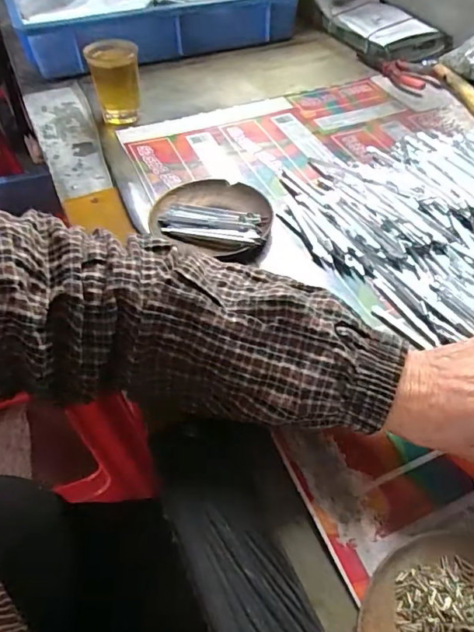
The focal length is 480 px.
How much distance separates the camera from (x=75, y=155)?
57.2 cm

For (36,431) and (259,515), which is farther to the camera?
(36,431)

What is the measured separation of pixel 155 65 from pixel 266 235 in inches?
16.75

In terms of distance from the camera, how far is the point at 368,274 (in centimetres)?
42.1

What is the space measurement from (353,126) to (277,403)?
1.459 feet

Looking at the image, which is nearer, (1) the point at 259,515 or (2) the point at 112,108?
(1) the point at 259,515

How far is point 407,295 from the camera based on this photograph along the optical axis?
0.395 m

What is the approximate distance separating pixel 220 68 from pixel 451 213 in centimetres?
44.8

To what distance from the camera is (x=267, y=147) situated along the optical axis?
0.560 meters

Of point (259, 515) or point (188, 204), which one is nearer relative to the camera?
point (259, 515)

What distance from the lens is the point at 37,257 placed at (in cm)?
27.2

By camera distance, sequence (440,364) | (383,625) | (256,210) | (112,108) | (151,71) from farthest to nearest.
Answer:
(151,71), (112,108), (256,210), (440,364), (383,625)

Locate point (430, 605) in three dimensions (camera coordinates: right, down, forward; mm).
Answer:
(99, 148, 245)

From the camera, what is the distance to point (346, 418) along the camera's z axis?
0.913 ft

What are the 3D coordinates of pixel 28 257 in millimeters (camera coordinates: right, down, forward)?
(-111, -31, 262)

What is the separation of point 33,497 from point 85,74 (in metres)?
0.562

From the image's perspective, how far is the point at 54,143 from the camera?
58.7cm

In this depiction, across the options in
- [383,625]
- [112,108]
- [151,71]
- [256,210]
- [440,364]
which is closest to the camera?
[383,625]

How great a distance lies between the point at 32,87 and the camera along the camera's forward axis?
676mm

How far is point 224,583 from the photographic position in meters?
0.262

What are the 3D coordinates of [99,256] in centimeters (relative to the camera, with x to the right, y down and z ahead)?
(-8.1, -3.5, 28.8)

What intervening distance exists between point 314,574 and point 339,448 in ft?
0.256

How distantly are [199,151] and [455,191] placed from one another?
29.1 centimetres
